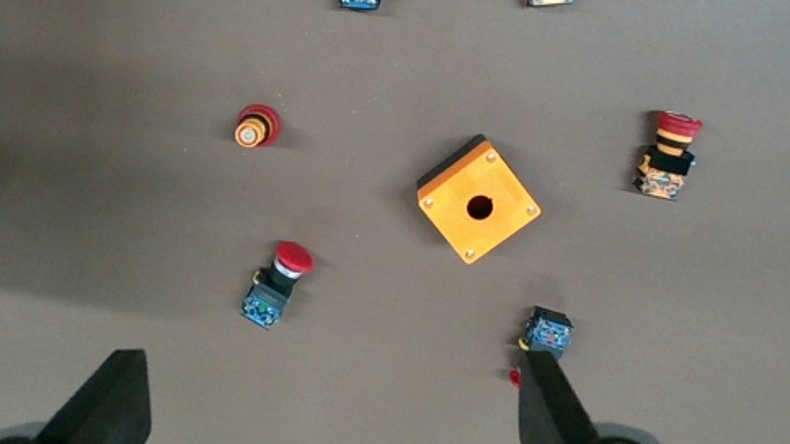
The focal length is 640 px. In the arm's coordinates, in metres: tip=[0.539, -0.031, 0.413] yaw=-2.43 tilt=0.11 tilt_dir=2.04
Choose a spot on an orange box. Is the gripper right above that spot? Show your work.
Orange box: at (479, 198)
Where the gripper would land: (387, 134)
Error right in the image: about 0.078 m
Error up in the image: about -0.049 m
Image right, in the arm's axes = (cos(yaw), sin(yaw)) = (cos(-2.43), sin(-2.43)) = (-0.757, -0.653)
Image up, in the arm's axes = (-sin(yaw), cos(yaw)) = (0.653, -0.757)
Move = error right * image right + error up * image up = 0.078 * (-0.757, -0.653) + (-0.049) * (0.653, -0.757) = (-0.091, -0.014) m
Goal = tip + move = (0.539, -0.031) + (-0.091, -0.014) = (0.448, -0.045) m
Length of the move = sqrt((-0.091)^2 + (-0.014)^2) = 0.092 m
Lined up (within 0.02 m)? 0.092 >= 0.02, so no
